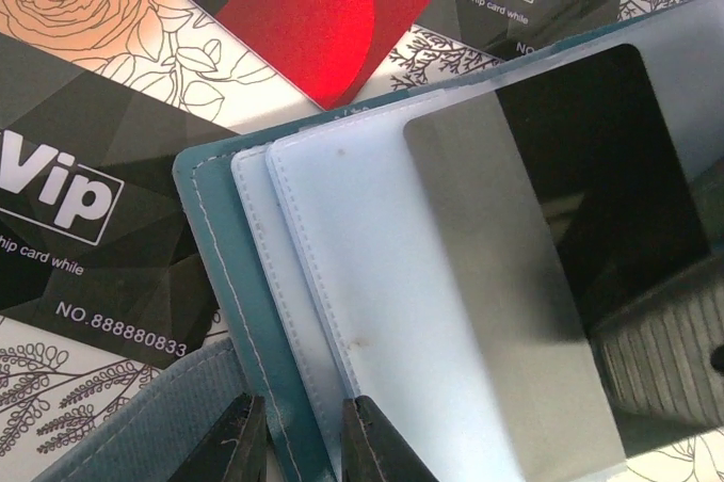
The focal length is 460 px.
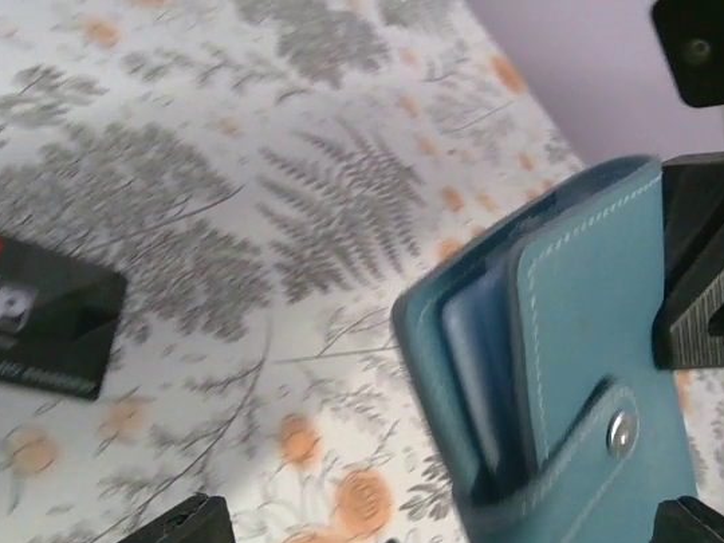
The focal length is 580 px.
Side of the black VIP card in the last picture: left.
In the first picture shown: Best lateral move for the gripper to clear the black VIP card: right.
